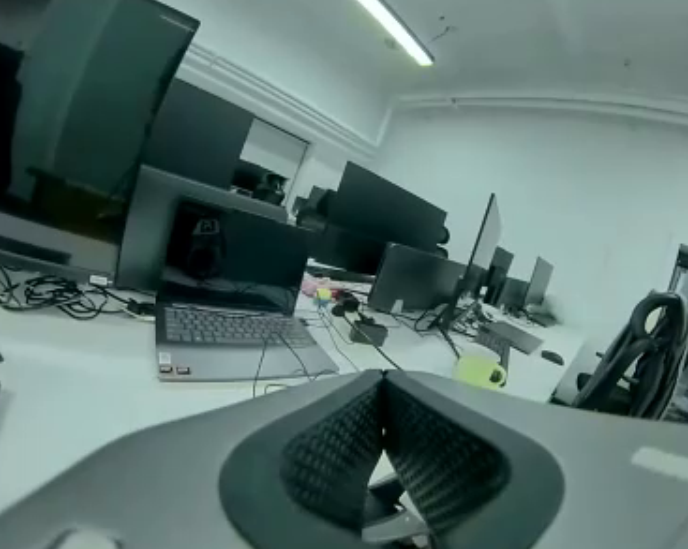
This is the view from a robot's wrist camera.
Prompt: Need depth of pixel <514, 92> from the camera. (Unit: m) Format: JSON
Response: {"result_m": 2.275}

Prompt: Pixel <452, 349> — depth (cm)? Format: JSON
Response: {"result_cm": 84.3}

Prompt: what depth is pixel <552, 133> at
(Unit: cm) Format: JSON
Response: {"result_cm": 214.5}

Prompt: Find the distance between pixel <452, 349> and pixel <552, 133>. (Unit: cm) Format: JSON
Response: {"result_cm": 269.5}

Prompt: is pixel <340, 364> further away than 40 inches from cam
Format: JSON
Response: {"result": false}

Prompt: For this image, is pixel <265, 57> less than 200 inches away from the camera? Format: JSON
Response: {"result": true}

